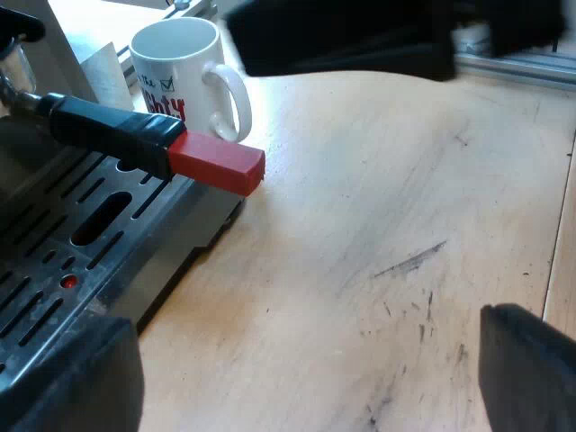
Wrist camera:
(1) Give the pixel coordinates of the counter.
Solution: (378, 199)
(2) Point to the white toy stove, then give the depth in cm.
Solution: I'd need a view that shows the white toy stove, and this one doesn't.
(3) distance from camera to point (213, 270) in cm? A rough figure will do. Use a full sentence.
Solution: Point (213, 270) has a depth from the camera of 42 cm.
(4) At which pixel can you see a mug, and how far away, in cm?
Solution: (179, 63), 46 cm
